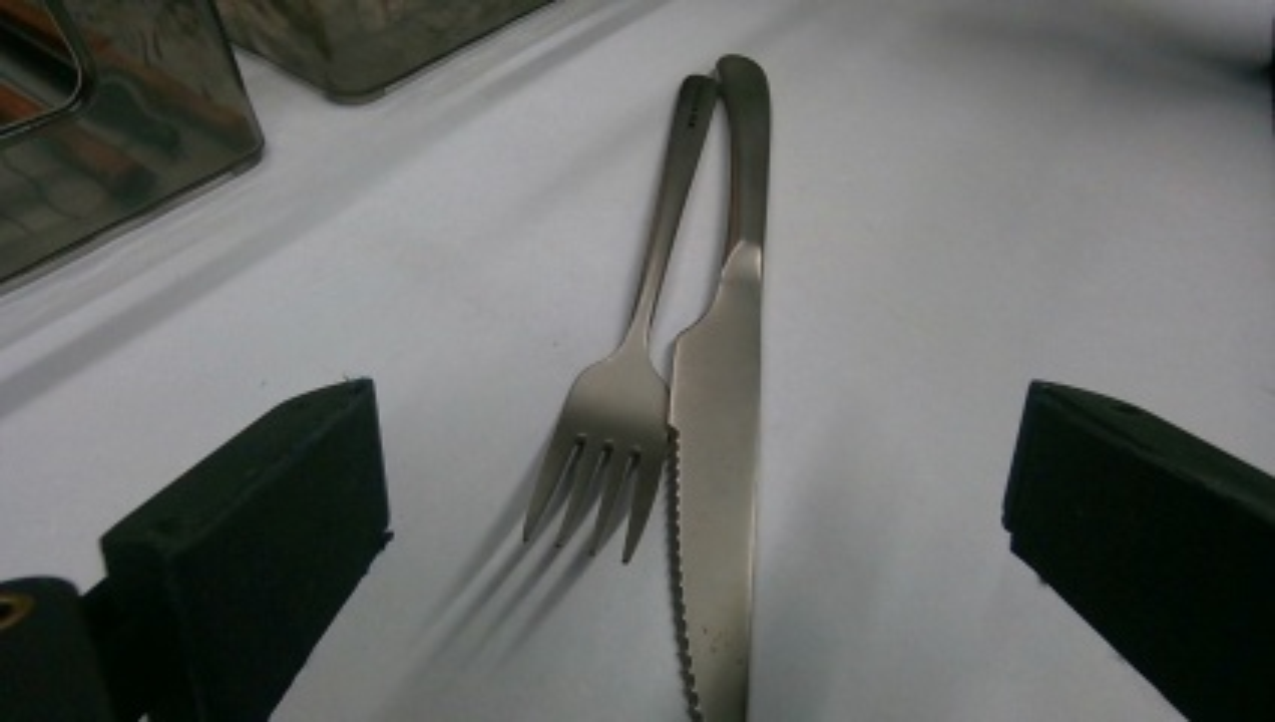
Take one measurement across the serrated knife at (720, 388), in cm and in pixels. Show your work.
Actual span ≈ 2.0 cm
Opposite edges: (671, 387), (758, 390)
Span in the image = √((758 − 671)² + (390 − 387)²) = 87 px
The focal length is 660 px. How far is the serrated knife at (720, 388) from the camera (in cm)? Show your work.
Distance = focal length × actual span ÷ span in the image = 660 × 2.0 ÷ 87 = 15.2 cm
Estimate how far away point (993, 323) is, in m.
0.179
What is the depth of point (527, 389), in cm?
14.8
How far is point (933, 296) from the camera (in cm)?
18.3
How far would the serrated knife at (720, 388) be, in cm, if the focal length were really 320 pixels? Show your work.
Distance = focal length × actual span ÷ span in the image = 320 × 2.0 ÷ 87 = 7.4 cm
